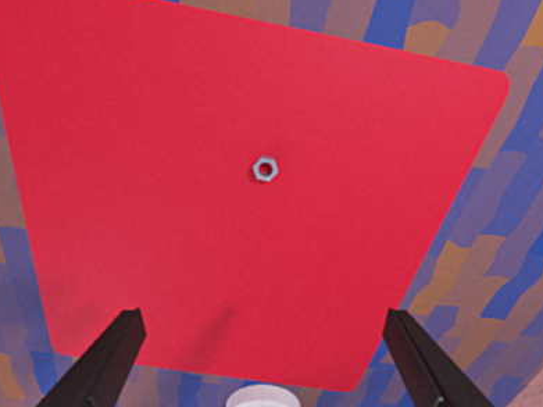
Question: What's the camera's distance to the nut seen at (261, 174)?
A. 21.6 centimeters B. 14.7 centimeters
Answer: A. 21.6 centimeters

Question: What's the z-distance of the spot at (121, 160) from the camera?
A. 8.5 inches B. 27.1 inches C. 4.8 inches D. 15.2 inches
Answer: A. 8.5 inches

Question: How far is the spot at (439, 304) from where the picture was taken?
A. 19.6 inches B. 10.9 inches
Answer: B. 10.9 inches

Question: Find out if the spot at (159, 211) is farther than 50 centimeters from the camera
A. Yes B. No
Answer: B. No

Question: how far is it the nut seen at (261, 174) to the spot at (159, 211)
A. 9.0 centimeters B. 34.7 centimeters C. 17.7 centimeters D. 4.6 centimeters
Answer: A. 9.0 centimeters

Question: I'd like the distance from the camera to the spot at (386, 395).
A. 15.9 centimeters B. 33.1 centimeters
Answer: B. 33.1 centimeters

